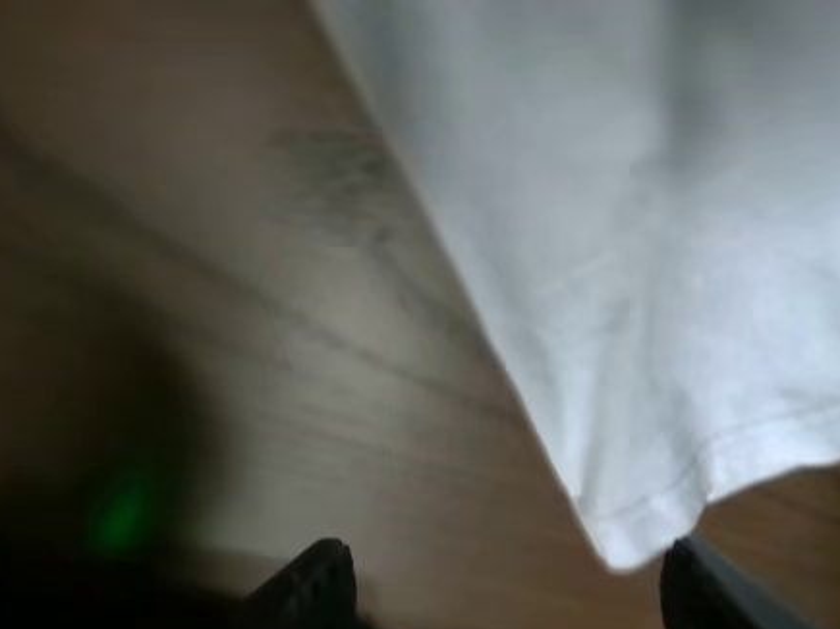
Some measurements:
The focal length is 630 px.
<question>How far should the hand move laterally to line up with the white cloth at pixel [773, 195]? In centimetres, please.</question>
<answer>6.2 right</answer>
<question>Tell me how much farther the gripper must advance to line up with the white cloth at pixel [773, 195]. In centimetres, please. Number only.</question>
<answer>7.7</answer>
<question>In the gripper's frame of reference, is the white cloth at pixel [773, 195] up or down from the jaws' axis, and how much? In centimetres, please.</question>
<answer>4.0 up</answer>
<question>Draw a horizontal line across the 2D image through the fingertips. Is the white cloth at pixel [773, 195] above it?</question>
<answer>yes</answer>
